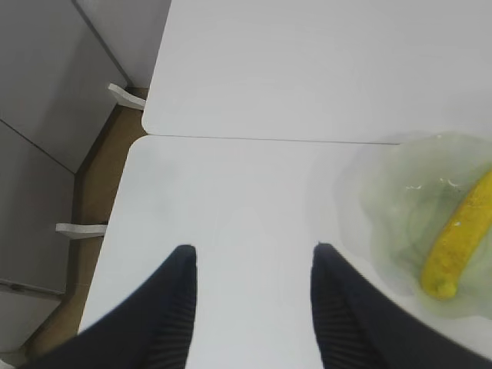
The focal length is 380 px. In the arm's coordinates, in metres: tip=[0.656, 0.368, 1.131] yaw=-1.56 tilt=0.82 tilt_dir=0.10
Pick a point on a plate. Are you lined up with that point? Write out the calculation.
Plate: at (384, 193)
Going straight down, the gripper lands at: (278, 336)
Offset right in the image ≈ 0.139 m
Offset up in the image ≈ 0.166 m
Image right, in the arm's axes = (cos(yaw), sin(yaw)) = (cos(-1.56), sin(-1.56)) = (0.011, -1.000)
Image up, in the arm's axes = (-sin(yaw), cos(yaw)) = (1.000, 0.011)
Move = offset right × image right + offset up × image up = 0.139 × (0.011, -1.000) + 0.166 × (1.000, 0.011) = (0.168, -0.137) m
New position = tip + move = (0.656, 0.368) + (0.168, -0.137) = (0.824, 0.231) m
Distance to move = √(0.168² + (-0.137)²) = 0.217 m
Lined up (within 0.02 m)? 0.217 ≥ 0.02, so no
